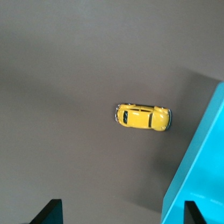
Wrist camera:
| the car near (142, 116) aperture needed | 46 millimetres |
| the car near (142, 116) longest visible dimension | 113 millimetres |
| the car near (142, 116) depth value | 409 millimetres |
